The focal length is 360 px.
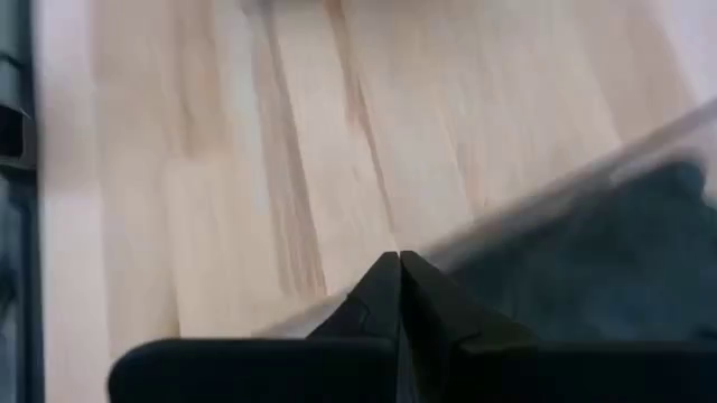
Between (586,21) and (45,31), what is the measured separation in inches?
15.56

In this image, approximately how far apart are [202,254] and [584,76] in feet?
0.861

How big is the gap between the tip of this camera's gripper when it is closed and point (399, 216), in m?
0.109

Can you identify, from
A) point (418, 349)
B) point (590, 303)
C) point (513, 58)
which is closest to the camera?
point (418, 349)

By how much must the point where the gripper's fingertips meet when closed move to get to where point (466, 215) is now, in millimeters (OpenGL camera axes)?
(52, 11, -102)

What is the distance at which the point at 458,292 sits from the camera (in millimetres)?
75

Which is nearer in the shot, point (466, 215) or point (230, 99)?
point (466, 215)

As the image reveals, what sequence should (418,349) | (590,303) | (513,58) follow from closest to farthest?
(418,349) → (590,303) → (513,58)

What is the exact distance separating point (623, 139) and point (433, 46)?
0.127 m

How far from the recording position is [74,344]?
0.230 m

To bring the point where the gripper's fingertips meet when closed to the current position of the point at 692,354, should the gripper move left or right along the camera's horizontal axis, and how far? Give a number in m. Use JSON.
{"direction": "right", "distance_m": 0.020}

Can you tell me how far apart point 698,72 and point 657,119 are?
3.8cm

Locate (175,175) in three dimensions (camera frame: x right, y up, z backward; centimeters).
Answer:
(-12.6, 1.9, -24.3)

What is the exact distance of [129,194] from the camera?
245 millimetres

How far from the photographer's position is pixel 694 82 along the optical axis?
0.680 feet

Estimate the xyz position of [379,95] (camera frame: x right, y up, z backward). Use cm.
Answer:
(1.2, 7.0, -23.3)

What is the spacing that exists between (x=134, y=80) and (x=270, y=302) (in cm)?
19.2

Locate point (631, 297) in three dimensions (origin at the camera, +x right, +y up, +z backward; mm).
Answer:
(144, -50, -190)

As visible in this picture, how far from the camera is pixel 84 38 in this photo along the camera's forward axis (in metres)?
0.274

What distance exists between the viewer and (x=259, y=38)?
0.831 ft

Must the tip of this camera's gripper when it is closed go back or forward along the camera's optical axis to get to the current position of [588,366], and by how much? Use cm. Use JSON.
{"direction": "back", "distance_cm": 7.6}

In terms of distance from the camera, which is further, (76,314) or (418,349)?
(76,314)

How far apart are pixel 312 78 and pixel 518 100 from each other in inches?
5.25

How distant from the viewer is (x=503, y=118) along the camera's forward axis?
0.719ft

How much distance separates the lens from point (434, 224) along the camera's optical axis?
21.3 centimetres

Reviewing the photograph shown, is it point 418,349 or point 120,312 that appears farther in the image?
point 120,312

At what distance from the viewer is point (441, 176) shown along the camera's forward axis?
218 millimetres
